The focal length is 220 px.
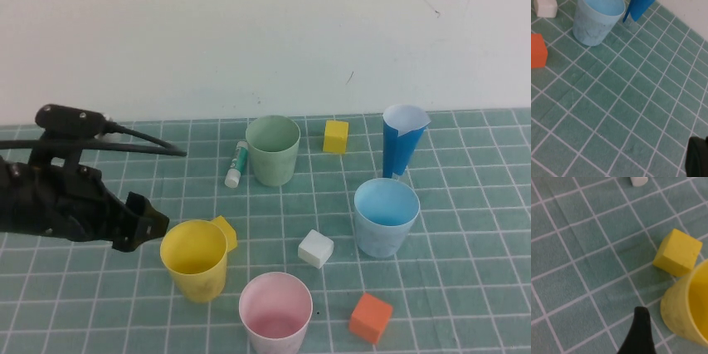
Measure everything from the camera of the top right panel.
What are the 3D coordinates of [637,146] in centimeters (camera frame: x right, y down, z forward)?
(2.8, 9.1, 34.9)

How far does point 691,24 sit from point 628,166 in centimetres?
42.5

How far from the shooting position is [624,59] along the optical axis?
0.432 m

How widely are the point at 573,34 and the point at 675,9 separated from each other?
310 mm

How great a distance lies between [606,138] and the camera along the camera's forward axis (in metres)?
0.332

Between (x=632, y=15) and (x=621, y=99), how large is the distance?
19.1 centimetres

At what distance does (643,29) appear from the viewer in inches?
19.99

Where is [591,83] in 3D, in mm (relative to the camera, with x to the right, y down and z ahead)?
(-47, -8, 369)

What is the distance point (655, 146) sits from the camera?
0.363 m

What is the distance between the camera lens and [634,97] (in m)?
0.396

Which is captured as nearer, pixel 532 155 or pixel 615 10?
pixel 532 155

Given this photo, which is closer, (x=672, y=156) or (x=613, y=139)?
(x=613, y=139)

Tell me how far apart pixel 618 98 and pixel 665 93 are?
0.349 feet

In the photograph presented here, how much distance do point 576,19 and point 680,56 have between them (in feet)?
0.851

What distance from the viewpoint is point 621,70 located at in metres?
0.414

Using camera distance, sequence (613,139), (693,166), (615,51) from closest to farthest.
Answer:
(693,166) → (613,139) → (615,51)

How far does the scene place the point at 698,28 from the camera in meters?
0.592

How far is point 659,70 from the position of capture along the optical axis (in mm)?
462

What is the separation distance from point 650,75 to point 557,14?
20.9cm

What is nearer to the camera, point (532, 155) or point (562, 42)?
point (532, 155)

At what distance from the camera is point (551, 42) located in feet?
1.233

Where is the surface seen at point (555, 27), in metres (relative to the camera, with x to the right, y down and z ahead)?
(-0.114, -0.109, 0.397)

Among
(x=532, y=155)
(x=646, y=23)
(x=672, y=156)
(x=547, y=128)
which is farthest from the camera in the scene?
(x=646, y=23)
